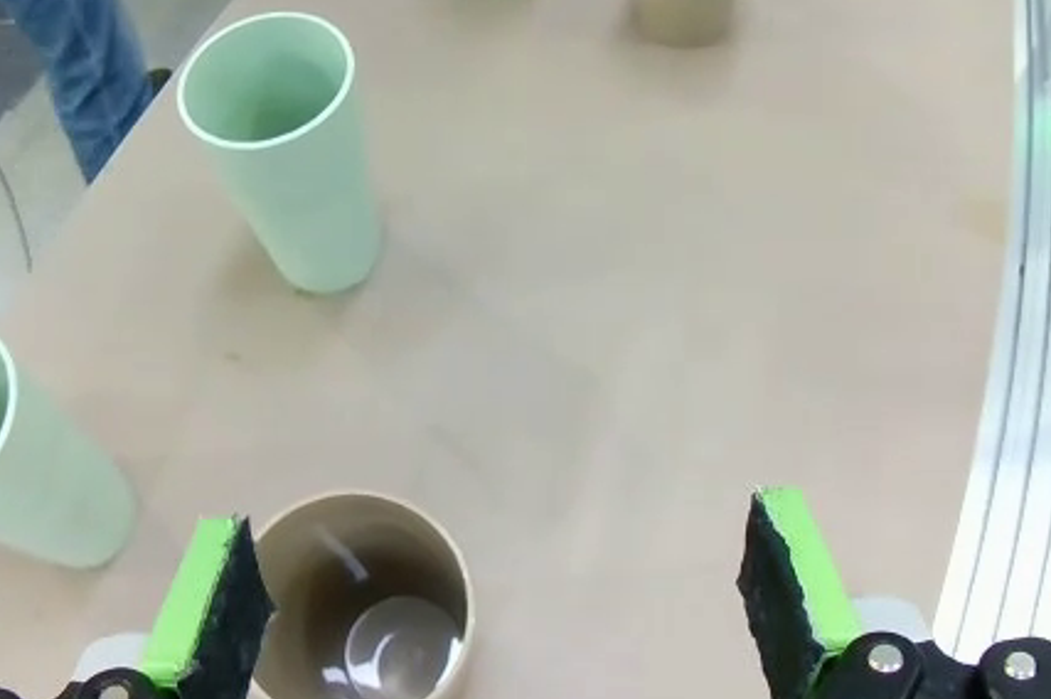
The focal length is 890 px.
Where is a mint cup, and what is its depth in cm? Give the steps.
Pixel: (269, 102)
Edge pixels: (218, 167), (361, 143)
Size in the image = sqrt((361 - 218)^2 + (167 - 143)^2) = 145 px
True size ≈ 7.2 cm
Depth = focal length * true size / size in the image = 890 * 7.2 / 145 = 44.2 cm
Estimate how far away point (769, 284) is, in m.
0.51
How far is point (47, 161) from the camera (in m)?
1.82
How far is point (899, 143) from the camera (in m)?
0.55
